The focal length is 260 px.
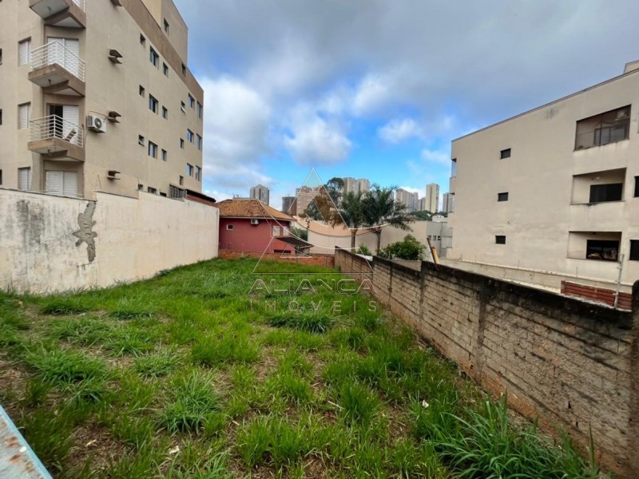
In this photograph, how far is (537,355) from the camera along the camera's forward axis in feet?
7.02

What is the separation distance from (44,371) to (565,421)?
4.55 m

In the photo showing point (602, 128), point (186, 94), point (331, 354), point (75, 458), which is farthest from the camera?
point (186, 94)

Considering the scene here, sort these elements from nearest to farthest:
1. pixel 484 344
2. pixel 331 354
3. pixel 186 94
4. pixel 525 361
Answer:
pixel 525 361
pixel 484 344
pixel 331 354
pixel 186 94

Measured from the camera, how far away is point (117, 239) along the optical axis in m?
7.29

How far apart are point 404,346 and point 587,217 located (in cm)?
1491

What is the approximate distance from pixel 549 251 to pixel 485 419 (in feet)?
52.2

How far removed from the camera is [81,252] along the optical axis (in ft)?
20.4

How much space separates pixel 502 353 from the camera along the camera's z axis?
2.49 m

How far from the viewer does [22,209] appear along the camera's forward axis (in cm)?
512

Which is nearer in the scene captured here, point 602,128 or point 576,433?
point 576,433

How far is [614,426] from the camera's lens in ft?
5.29

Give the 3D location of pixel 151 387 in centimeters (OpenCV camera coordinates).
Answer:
(-159, 140, 244)

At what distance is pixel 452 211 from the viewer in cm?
1952

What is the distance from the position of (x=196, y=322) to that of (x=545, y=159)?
18187mm

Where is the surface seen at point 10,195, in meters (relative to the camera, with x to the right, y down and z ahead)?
(-5.94, -0.85, 4.96)

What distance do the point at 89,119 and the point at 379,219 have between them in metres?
17.9

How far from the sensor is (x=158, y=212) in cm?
927

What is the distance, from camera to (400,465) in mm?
1782

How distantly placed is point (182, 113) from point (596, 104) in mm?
23277

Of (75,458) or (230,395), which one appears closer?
(75,458)

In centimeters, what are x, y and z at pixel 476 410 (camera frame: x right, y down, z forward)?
(133, 146, 219)

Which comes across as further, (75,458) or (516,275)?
(516,275)
